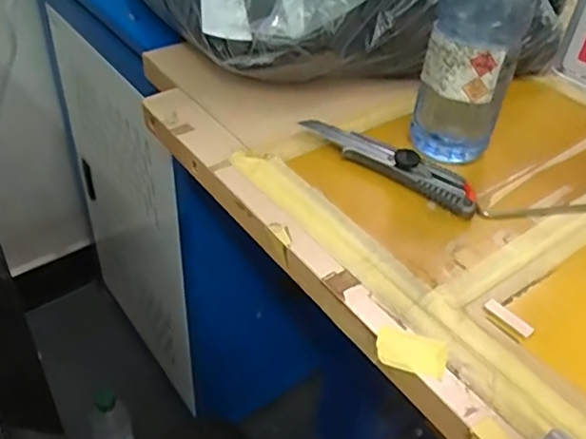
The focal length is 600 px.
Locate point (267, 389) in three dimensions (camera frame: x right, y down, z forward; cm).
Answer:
(-4.9, 33.0, 116.3)

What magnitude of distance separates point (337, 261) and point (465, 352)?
0.108 meters

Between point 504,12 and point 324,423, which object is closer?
point 504,12

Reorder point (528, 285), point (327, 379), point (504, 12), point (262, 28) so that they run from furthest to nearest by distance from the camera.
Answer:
1. point (327, 379)
2. point (262, 28)
3. point (504, 12)
4. point (528, 285)

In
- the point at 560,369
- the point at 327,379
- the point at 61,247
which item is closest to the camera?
the point at 560,369

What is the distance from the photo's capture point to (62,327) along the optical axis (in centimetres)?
132.2

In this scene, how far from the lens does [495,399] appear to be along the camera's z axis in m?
0.354

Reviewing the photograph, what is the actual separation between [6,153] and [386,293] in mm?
895

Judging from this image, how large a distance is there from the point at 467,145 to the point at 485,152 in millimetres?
33

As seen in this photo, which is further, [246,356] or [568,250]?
[246,356]

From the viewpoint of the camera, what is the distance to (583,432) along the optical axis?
0.335 m

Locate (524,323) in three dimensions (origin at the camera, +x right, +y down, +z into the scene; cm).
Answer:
(14.8, 6.7, 38.3)

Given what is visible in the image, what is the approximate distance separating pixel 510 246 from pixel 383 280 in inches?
4.20

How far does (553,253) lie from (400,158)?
14.0 cm

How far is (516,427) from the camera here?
1.123 ft

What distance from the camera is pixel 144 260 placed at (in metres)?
1.412

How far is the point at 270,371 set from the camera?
3.688 ft

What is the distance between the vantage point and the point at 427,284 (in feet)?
1.368

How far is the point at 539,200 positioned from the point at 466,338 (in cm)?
17.4

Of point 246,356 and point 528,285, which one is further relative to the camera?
point 246,356

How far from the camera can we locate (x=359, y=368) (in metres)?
1.201

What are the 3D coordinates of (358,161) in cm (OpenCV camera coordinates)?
(5.6, -5.1, 51.7)

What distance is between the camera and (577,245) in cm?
45.2
